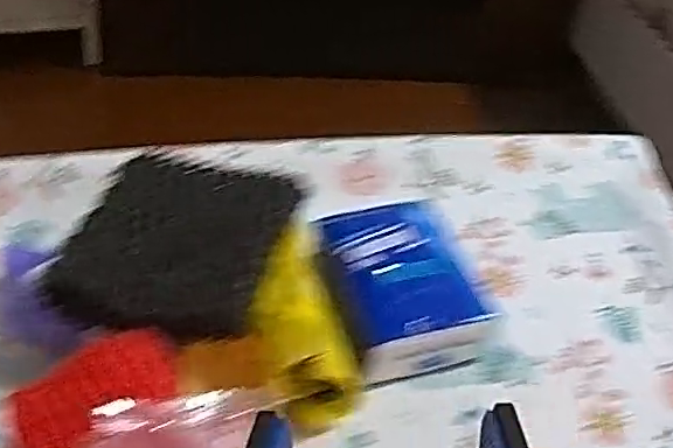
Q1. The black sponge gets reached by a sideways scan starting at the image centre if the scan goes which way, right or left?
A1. left

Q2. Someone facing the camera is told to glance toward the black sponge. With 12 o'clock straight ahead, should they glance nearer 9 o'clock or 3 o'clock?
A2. 3 o'clock

